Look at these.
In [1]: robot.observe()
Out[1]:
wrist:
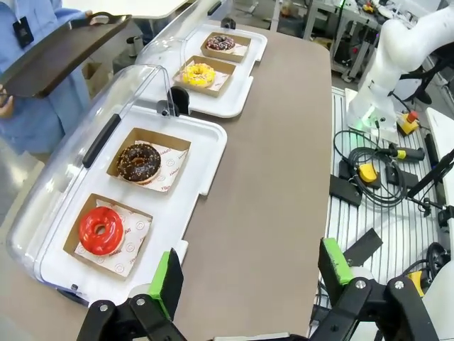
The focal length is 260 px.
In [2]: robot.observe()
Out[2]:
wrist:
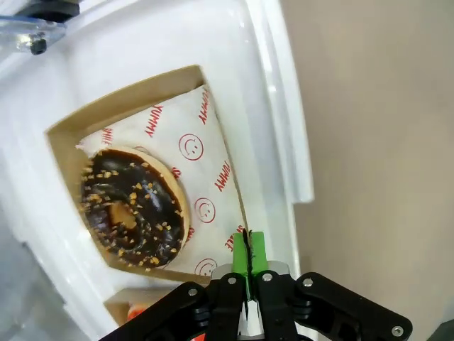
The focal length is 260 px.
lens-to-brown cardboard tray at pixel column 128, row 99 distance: 15.7 centimetres
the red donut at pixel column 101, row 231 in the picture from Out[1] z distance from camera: 43.7 centimetres
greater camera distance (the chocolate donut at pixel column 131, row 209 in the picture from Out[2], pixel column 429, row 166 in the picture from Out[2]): pixel column 429, row 166 in the picture from Out[2]
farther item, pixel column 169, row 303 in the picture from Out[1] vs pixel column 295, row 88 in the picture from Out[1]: pixel column 295, row 88 in the picture from Out[1]
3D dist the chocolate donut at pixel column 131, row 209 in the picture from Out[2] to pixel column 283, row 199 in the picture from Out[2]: 10.9 centimetres
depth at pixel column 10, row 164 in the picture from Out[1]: 144.5 centimetres
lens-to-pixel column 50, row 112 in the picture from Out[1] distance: 63.7 centimetres
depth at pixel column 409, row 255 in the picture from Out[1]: 60.9 centimetres
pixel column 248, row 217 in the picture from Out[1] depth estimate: 49.6 centimetres
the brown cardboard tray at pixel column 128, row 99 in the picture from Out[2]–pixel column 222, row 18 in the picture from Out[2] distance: 8.3 centimetres
